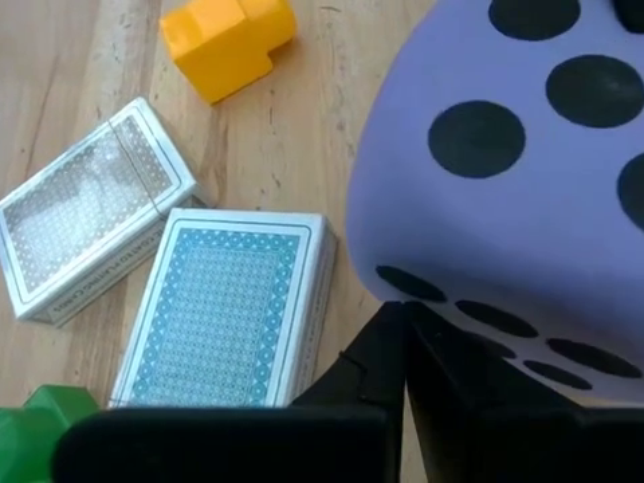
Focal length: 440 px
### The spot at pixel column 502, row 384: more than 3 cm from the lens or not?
yep

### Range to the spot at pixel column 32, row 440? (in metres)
0.15 m from the camera.

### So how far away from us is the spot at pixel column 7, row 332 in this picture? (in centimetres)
About 21 cm.

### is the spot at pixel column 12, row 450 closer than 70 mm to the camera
nope

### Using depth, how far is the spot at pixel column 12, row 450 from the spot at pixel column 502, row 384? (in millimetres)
Looks like 153 mm.

